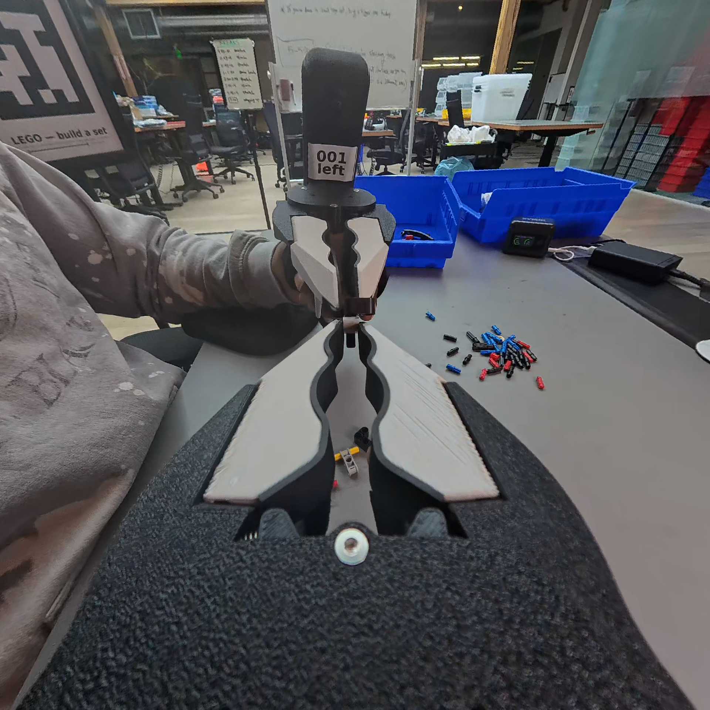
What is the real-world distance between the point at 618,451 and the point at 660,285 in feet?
1.255

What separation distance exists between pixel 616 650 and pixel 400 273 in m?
0.515

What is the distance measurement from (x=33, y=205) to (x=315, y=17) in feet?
7.762

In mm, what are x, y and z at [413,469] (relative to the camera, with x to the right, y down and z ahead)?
(14, 27, 69)

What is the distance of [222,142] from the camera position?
4784 millimetres

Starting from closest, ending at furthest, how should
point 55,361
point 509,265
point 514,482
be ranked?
point 514,482 → point 55,361 → point 509,265

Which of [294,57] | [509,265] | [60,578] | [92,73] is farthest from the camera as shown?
[294,57]

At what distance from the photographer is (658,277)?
18.15 inches

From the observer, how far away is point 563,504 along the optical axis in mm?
62

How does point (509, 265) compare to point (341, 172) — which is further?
point (509, 265)

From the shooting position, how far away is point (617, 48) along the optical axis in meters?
3.967

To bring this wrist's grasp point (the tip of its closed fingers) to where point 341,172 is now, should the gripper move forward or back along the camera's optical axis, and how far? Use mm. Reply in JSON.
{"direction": "forward", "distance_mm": 100}

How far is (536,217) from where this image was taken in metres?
0.591

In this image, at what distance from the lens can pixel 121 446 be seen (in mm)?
215

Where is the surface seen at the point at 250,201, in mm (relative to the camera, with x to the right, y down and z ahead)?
(-1365, -2008, 3892)

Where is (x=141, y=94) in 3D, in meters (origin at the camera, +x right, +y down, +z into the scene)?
(-3.553, -4.334, 4.955)

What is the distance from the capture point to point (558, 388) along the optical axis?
0.988 ft

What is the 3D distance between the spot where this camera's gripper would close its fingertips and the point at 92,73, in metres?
0.863

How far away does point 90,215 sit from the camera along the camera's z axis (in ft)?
1.105

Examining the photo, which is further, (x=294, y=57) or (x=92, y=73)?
(x=294, y=57)

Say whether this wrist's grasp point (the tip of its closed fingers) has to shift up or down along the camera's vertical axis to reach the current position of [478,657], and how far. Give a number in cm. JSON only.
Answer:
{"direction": "down", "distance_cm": 5.5}

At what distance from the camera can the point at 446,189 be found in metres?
0.642

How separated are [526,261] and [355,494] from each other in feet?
1.727

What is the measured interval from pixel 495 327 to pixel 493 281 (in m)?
0.146

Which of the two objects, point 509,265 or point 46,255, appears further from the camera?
point 509,265

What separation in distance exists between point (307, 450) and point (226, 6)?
787.9cm

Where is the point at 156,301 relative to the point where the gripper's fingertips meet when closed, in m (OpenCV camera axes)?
(-0.271, -0.058, 0.253)
